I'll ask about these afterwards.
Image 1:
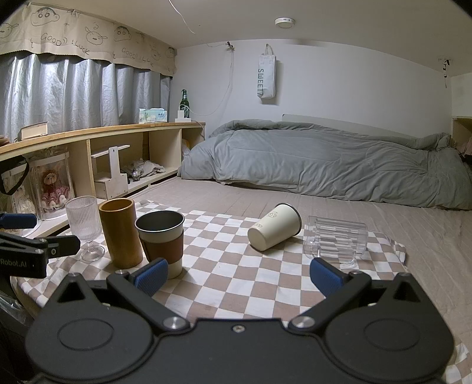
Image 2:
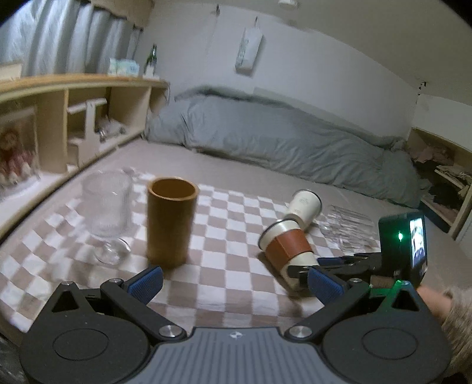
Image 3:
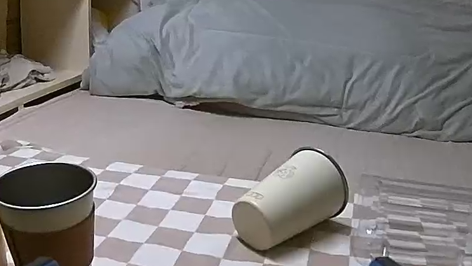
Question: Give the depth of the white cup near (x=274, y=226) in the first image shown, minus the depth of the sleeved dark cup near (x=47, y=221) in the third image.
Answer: 13.3 centimeters

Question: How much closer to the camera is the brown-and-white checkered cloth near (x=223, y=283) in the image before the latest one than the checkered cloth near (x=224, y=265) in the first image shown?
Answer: 8.2 centimeters

